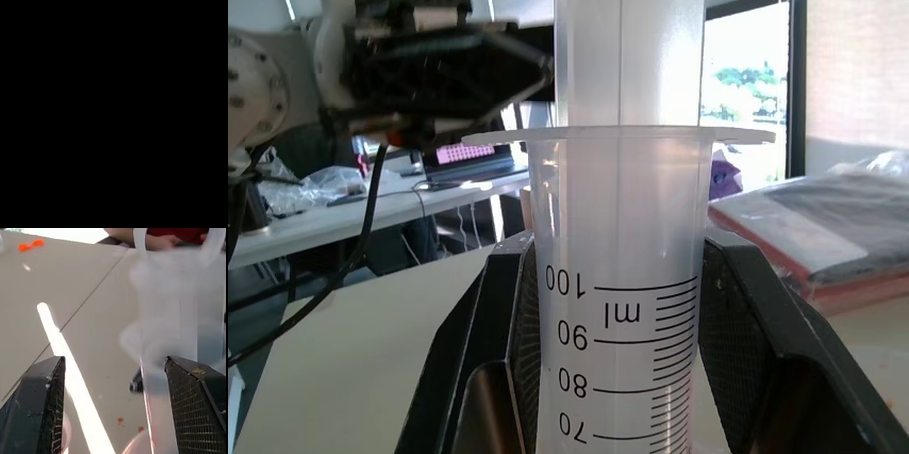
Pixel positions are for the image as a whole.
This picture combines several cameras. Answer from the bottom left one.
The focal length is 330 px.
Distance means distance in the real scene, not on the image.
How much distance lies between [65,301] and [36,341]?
4.71 inches

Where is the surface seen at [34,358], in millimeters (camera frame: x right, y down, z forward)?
(-107, 23, 446)

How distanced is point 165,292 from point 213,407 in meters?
0.058

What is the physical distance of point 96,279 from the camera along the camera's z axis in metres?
0.642

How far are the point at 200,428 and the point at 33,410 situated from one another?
37mm

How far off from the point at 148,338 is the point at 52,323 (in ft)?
1.317

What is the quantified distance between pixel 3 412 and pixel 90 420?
0.305 m

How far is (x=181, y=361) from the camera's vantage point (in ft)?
0.320

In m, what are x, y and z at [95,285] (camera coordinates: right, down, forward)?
(-0.033, -0.105, 0.625)

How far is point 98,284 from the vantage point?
629mm

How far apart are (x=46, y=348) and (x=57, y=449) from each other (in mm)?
398

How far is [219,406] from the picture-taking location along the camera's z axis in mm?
71

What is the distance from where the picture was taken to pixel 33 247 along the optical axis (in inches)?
30.33

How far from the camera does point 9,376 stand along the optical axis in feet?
1.364

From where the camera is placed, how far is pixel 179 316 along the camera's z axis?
4.96 inches

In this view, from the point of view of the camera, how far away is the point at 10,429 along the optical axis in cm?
6.4

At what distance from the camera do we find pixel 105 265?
27.67 inches

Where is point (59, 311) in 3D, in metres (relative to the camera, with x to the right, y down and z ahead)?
(-0.088, -0.048, 0.542)
